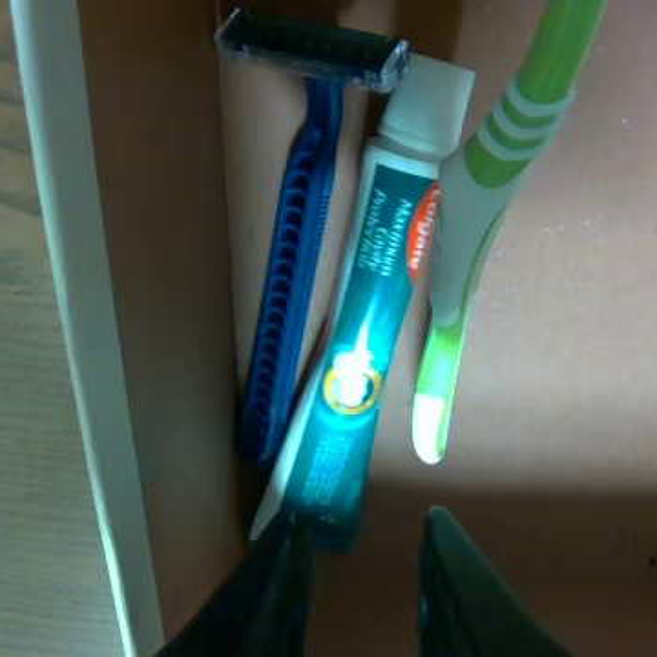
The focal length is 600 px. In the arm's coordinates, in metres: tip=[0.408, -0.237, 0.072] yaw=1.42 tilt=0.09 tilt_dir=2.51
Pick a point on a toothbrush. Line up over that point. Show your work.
Toothbrush: at (484, 166)
Where the gripper would land: (336, 379)
Offset right in the picture ≈ 0.034 m
Offset up in the picture ≈ 0.052 m
Picture right, in the arm's axes = (cos(yaw), sin(yaw)) = (cos(1.42), sin(1.42)) = (0.150, 0.989)
Picture up, in the arm's axes = (-sin(yaw), cos(yaw)) = (-0.989, 0.150)
Move = offset right × picture right + offset up × picture up = 0.034 × (0.150, 0.989) + 0.052 × (-0.989, 0.150) = (-0.046, 0.041) m
New position = tip + move = (0.408, -0.237) + (-0.046, 0.041) = (0.362, -0.196) m
Length of the move = √((-0.046)² + 0.041²) = 0.062 m
Already lined up (within 0.02 m)? 0.062 ≥ 0.02, so no
